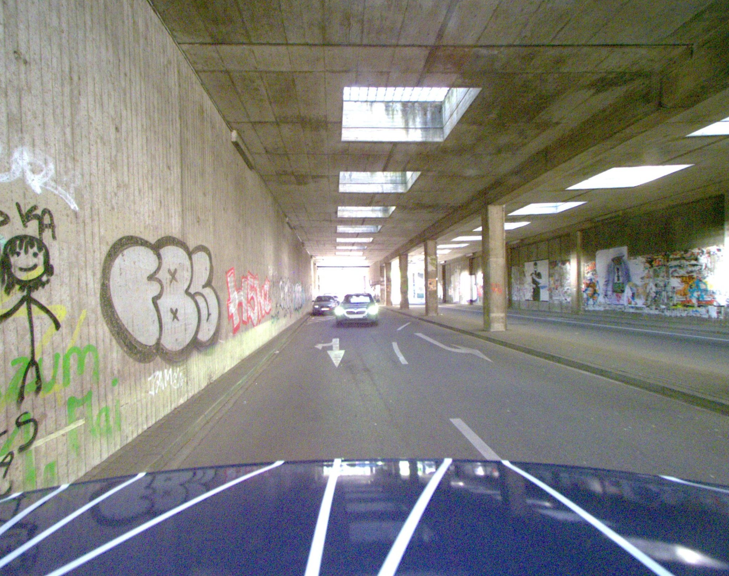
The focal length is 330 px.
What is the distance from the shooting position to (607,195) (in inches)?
494

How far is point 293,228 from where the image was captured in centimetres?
1625

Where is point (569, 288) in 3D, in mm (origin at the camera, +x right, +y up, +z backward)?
(11579, -83, -19811)

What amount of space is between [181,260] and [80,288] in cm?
190

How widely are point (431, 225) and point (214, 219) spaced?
496 inches

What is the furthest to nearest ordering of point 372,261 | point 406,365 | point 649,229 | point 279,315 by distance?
point 372,261 → point 649,229 → point 279,315 → point 406,365

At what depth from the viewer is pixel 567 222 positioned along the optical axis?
17.8 meters

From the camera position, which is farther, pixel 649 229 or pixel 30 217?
pixel 649 229

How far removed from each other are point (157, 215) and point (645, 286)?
60.4 ft

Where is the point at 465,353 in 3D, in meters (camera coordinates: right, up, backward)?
(2.52, -1.68, -8.57)

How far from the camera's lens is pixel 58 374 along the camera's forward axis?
7.54 feet

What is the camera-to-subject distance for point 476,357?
8019 mm

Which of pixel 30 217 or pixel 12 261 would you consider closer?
pixel 12 261

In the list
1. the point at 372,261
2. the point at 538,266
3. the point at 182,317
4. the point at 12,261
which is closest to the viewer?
the point at 12,261

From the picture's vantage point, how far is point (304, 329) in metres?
14.9

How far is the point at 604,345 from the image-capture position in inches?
378

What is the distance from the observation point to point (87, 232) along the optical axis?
105 inches

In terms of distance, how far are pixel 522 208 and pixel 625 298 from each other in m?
7.06

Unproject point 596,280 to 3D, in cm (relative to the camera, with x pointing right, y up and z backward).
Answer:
(1168, 34, -1772)

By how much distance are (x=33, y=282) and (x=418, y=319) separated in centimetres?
1634

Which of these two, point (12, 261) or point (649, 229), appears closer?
point (12, 261)

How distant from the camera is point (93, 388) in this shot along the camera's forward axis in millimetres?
2638

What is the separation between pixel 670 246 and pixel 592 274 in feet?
13.3
